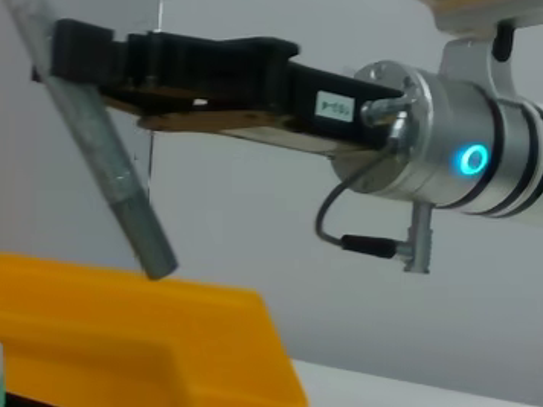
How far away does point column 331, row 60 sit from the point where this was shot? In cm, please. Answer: 89.7
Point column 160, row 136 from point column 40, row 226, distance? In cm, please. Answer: 21.3
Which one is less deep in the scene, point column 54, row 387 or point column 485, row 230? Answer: point column 54, row 387
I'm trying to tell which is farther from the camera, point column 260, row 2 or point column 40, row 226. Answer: point column 260, row 2
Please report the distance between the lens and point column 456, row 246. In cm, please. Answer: 89.8
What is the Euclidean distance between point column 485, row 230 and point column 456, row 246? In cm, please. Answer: 3.0
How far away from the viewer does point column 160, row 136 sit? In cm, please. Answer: 92.2
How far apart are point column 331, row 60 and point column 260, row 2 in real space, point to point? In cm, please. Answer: 9.0
